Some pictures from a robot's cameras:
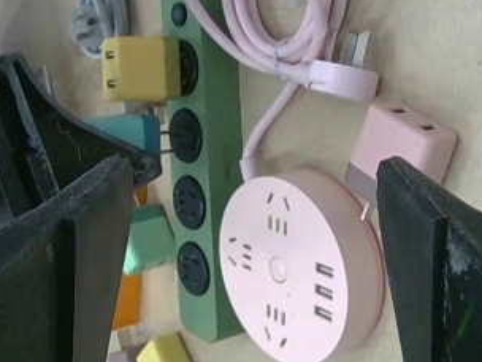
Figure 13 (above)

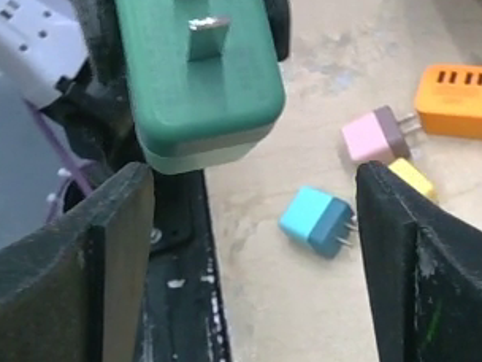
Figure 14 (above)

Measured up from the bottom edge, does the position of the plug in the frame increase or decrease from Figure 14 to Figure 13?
increase

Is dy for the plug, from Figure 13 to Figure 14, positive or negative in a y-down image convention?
positive

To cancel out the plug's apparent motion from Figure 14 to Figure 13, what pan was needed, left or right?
left

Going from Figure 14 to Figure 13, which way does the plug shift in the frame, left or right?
left

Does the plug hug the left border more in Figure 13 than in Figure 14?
yes

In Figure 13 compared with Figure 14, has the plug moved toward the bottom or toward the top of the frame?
toward the top

